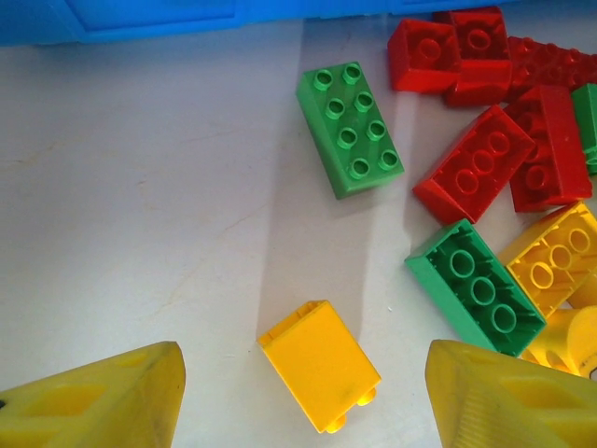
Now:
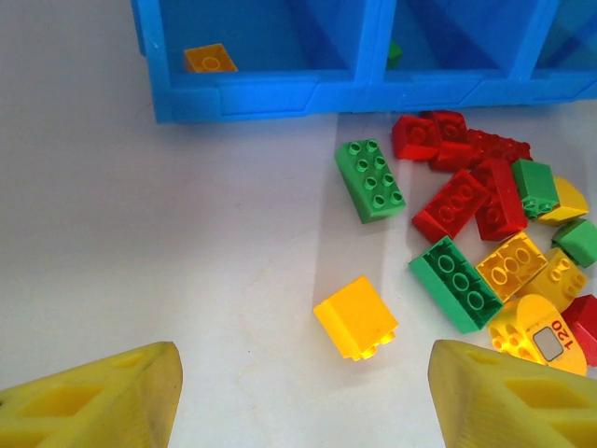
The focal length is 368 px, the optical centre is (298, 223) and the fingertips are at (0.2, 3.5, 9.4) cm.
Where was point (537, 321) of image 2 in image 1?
[595, 350]
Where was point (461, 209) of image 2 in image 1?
[489, 171]
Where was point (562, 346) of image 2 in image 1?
out of view
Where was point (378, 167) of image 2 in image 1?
[361, 110]
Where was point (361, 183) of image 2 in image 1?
[332, 139]
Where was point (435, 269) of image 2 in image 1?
[445, 274]
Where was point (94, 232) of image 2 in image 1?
out of view
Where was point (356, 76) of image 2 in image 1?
out of view
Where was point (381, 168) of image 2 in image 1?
[365, 111]
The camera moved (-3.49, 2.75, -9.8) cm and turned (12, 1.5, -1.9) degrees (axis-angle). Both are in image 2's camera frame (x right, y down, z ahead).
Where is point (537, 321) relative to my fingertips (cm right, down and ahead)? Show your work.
Same point in image 1: (595, 350)
Lens distortion: small
With the camera's turn undone = (595, 350) rotated by (-12, -1.5, 1.9) degrees = (603, 451)
Parallax in y = 451 - 321 = 130 px
Pixels from centre = 451 - 223 = 228 px
Depth = (focal length * move down - pixels from centre * move ahead) / parallax = (368 * 2.75 - 228 * (-9.8)) / 130 = (1012 - (-2234.4)) / 130 = 3246.4 / 130 = 25.0 cm
Right of the camera: about 16.5 cm
Down from the camera: about 6.7 cm
From the fingertips = (right, down, depth) - fingertips = (16.5, 6.7, 25.0) - (0.2, 3.5, 9.4) = (16.3, 3.2, 15.6) cm
Between the fingers? no
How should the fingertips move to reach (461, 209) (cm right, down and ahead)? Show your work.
Same point in image 1: (489, 171)
Lens distortion: small
With the camera's turn undone = (489, 171) rotated by (-12, -1.5, 1.9) degrees = (476, 255)
Parallax in y = 255 - 209 = 46 px
Pixels from centre = 255 - 223 = 32 px
Depth = (focal length * move down - pixels from centre * move ahead) / parallax = (368 * 2.75 - 32 * (-9.8)) / 46 = (1012 - (-313.6)) / 46 = 1325.6 / 46 = 28.8 cm
Right of the camera = (x - centre x) * depth / focal length = (461 - 298) * 28.8 / 368 = 12.8 cm
Down from the camera = (y - centre y) * depth / focal length = (209 - 223) * 28.8 / 368 = -1.1 cm
From the fingertips = (right, down, depth) - fingertips = (12.8, -1.1, 28.8) - (0.2, 3.5, 9.4) = (12.6, -4.6, 19.4) cm
Between the fingers? no
